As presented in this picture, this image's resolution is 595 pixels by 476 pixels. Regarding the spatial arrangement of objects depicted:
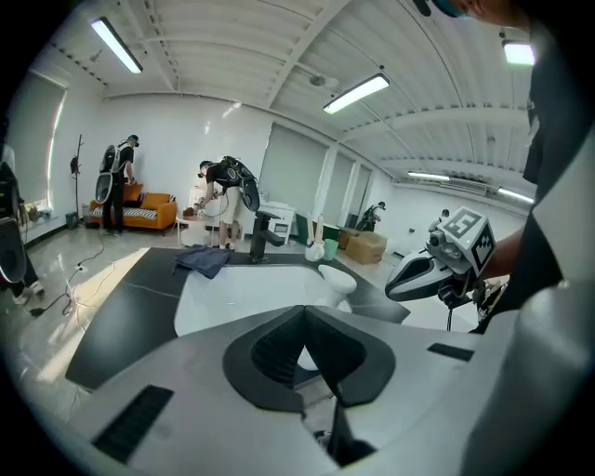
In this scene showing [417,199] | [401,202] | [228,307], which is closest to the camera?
[228,307]

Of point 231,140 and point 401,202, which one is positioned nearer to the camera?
point 231,140

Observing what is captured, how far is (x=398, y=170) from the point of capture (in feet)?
12.123

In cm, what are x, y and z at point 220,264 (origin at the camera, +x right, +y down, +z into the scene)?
(-25.7, 9.0, 41.4)

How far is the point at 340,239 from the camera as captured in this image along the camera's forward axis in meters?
3.598

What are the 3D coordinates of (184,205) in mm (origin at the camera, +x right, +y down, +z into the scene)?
(-2299, -609, 2299)

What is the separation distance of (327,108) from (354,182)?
2.429m

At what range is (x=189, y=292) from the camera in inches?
11.45

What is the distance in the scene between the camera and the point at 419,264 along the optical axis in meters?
0.198

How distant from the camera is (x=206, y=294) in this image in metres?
0.347

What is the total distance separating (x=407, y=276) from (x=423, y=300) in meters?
1.198

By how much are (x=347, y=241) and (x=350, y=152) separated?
2467 mm

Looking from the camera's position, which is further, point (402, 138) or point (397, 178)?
point (397, 178)

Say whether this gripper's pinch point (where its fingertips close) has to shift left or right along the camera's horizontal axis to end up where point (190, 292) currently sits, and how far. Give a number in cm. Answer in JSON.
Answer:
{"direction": "left", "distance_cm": 29.2}

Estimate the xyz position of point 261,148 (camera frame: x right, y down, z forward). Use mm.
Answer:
(-806, -1842, 2597)

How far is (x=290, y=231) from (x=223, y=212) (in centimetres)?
184.7

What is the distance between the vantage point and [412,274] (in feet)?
0.663

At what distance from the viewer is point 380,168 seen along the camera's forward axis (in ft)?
12.962

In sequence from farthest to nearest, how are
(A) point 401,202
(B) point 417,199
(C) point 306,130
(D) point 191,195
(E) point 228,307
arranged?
1. (A) point 401,202
2. (B) point 417,199
3. (C) point 306,130
4. (D) point 191,195
5. (E) point 228,307

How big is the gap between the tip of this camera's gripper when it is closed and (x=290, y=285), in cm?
42.4

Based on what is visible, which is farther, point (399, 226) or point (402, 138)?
point (399, 226)

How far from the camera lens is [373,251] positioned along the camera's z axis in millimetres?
2924

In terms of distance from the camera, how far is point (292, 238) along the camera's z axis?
11.269 feet

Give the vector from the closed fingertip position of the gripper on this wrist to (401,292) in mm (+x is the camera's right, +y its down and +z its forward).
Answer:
(142, 30, 66)

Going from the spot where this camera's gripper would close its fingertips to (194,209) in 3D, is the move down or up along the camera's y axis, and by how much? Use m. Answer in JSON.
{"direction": "up", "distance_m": 0.481}

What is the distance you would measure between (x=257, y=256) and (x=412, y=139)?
141.72 inches

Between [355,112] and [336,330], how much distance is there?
3307mm
